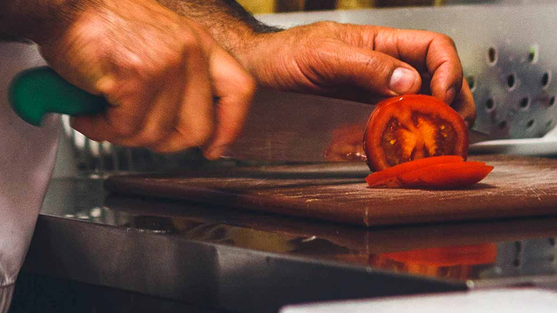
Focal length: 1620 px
Query: From where this photo was taken, how far away is the knife at (261, 126)?
Result: Approx. 1.116 m
Query: What's the spatial distance between the knife at (261, 126) and the metal colander at (489, 50)?
Result: Approx. 0.244 m
Query: Tell which is farther away: the metal colander at (489, 50) or the spot at (77, 59).
Result: The metal colander at (489, 50)
Query: Is it the case that the spot at (271, 214) is closer to the camera than the spot at (245, 33)? Write 1 for yes and 0 for no.
Result: 1
Query: For this image, determine the depth of the spot at (376, 119).
Result: Approx. 1.095 m
